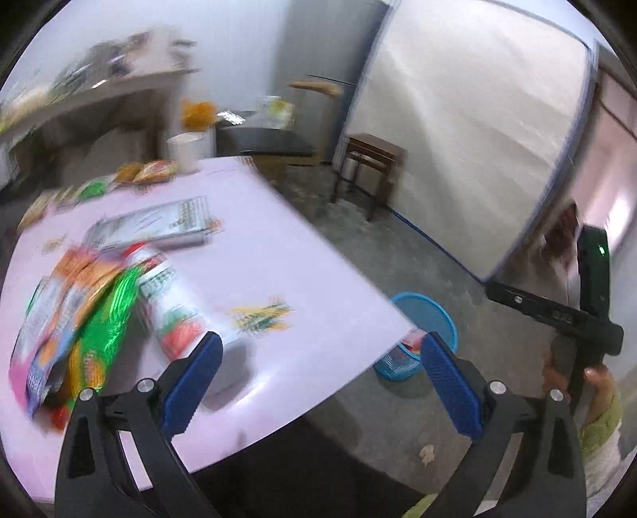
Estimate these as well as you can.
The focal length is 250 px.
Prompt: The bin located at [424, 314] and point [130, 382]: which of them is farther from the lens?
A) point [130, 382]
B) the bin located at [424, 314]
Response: B

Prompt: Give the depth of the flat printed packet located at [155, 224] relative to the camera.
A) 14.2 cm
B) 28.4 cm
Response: B

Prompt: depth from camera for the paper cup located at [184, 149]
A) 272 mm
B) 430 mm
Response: B

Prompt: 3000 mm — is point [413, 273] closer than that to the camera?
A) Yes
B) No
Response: A

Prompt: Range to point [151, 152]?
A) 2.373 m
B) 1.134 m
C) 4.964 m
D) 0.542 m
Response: B

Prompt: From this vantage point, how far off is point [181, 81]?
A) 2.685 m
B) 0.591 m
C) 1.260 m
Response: C

